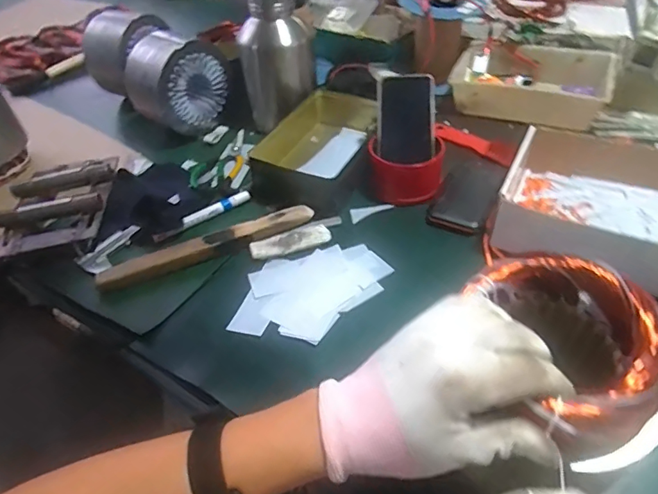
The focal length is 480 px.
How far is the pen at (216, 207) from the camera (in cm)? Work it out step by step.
Opposite edges: (183, 224), (249, 193)
Actual size across the line of sight: about 10.2 cm
Size in pixels = sqrt((249 - 183)^2 + (224 - 193)^2) = 73 px
Distance from the camera = focal length * actual size / size in pixels = 480 * 10.2 / 73 = 67.1 cm
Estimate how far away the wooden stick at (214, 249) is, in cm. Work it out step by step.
Opposite edges: (95, 285), (313, 211)
Actual size across the line of sight: about 29.1 cm
Size in pixels = sqrt((313 - 95)^2 + (285 - 211)^2) = 230 px
Distance from the camera = focal length * actual size / size in pixels = 480 * 29.1 / 230 = 60.7 cm
